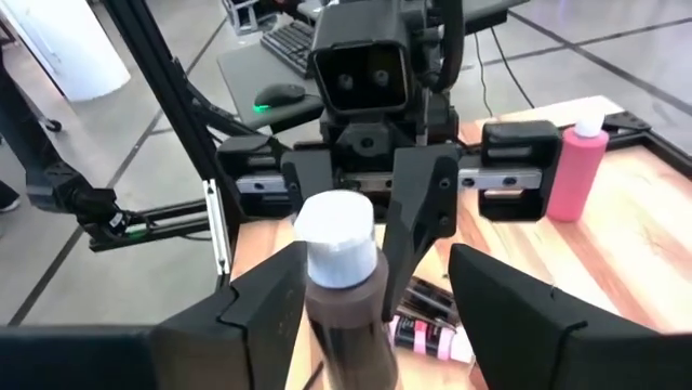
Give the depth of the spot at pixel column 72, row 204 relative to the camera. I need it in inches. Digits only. 22
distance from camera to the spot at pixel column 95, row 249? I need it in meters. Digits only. 0.64
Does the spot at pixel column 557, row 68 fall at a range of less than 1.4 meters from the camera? Nope
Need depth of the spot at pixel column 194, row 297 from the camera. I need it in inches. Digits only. 62
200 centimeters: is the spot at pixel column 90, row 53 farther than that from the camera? Yep
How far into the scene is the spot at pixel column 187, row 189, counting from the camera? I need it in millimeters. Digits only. 2214
